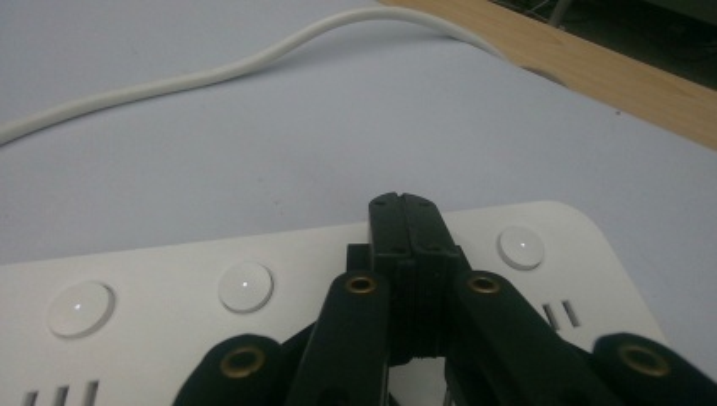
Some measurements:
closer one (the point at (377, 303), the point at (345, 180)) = point at (377, 303)
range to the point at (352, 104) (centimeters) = 19.1
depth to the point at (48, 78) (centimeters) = 18.3
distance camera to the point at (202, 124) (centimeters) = 17.5
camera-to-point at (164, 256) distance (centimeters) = 10.6
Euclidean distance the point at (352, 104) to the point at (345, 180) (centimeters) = 4.9
